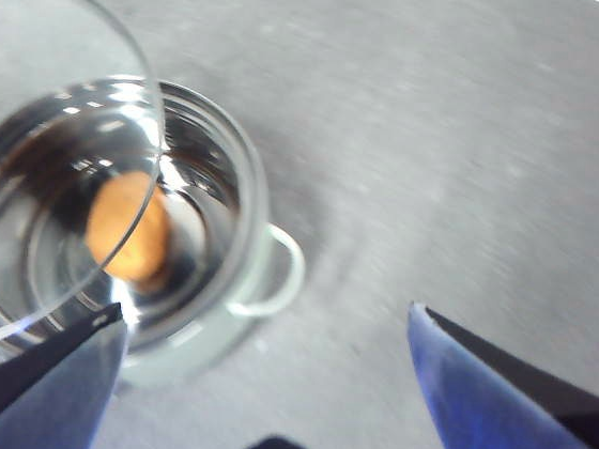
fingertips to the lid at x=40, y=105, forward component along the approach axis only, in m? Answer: 0.289
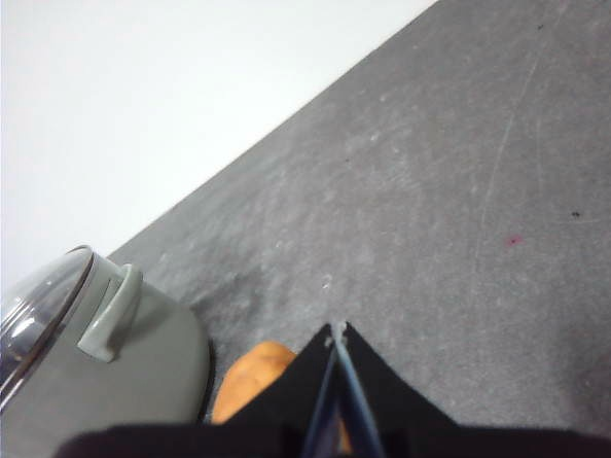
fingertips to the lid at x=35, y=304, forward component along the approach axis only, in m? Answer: 0.278
